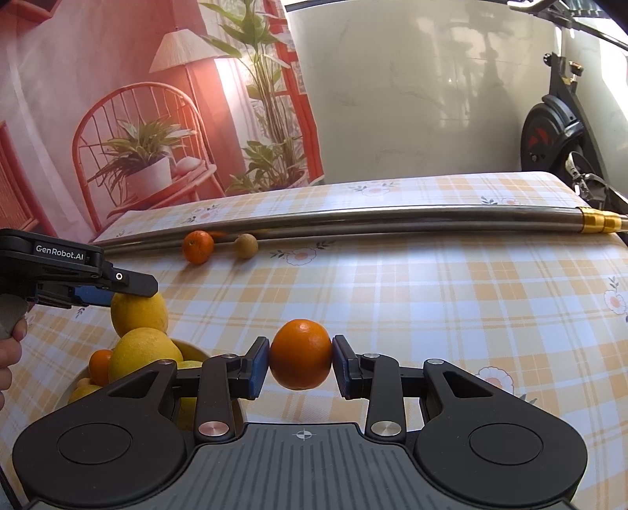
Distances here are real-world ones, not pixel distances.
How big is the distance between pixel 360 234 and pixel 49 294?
0.314 metres

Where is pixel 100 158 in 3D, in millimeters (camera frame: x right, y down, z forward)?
(-525, -306, 597)

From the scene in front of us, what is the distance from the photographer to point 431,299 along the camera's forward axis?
217 millimetres

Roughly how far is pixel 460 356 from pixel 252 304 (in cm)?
17.9

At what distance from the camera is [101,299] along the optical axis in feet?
0.740

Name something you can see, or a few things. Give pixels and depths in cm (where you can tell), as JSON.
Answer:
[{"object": "bowl", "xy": [78, 386]}, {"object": "orange", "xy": [301, 355], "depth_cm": 12.7}, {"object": "table", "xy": [431, 306], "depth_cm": 21.1}]

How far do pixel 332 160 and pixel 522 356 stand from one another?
1.284 meters

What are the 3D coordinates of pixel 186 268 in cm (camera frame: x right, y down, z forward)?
(-13.8, -0.8, 33.9)

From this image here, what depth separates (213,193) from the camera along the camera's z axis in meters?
0.893

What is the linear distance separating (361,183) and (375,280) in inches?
9.20

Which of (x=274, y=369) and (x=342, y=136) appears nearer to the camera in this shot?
(x=274, y=369)

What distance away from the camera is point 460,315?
0.646 ft

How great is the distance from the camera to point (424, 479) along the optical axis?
0.041 meters

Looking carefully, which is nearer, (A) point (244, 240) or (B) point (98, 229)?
(A) point (244, 240)

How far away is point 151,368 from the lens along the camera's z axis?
3.20 inches

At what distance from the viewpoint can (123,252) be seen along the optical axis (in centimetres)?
41.7

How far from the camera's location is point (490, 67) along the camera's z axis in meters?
0.838

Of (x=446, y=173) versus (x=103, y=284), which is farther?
(x=446, y=173)
